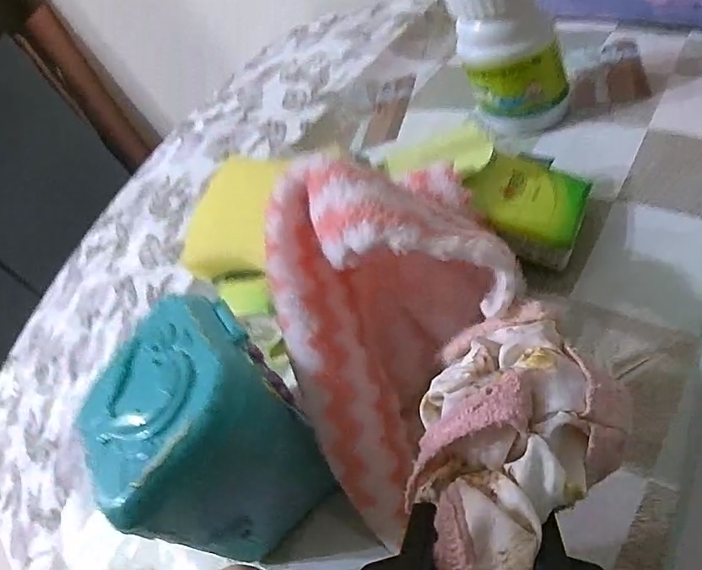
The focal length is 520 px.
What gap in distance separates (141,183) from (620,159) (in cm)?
52.7

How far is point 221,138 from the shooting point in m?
0.54

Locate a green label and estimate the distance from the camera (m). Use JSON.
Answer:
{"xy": [508, 50], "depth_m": 0.264}

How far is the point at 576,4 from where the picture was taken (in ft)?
1.23

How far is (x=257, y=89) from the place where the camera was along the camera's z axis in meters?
0.59

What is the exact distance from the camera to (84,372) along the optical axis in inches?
15.84

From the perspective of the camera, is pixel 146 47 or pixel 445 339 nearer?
pixel 445 339

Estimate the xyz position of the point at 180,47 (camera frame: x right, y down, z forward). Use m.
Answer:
(-0.388, -0.517, 1.002)

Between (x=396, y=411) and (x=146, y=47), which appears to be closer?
(x=396, y=411)

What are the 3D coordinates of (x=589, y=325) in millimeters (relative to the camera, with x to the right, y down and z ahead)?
(103, 16, 209)

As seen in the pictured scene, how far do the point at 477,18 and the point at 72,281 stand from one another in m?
0.49

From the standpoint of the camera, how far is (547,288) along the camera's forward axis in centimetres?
23.1

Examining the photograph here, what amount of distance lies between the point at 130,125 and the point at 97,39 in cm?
31.1

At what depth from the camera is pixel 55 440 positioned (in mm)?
374

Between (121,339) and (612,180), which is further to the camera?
(121,339)

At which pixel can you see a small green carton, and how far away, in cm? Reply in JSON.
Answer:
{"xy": [533, 201], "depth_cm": 22.8}

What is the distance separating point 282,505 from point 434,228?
0.13 m

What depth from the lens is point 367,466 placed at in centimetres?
17.9

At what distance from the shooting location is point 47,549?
1.005 feet
